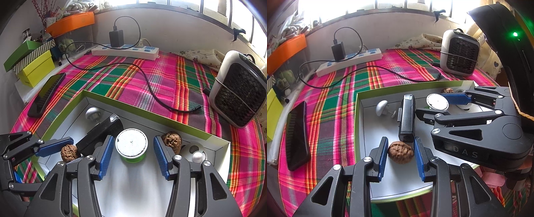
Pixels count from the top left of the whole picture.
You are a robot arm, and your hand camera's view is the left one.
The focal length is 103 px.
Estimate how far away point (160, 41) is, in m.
0.358
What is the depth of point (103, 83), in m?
0.217
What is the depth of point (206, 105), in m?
0.172
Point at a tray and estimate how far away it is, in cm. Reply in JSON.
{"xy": [147, 115], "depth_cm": 12.7}
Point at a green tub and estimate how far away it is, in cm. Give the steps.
Pixel: (131, 145)
Edges: (115, 143), (148, 143)
Size in the image = 148 - 115 = 33 px
True size ≈ 3.4 cm
Distance from the camera = focal length * true size / size in the image = 103 * 3.4 / 33 = 10.6 cm
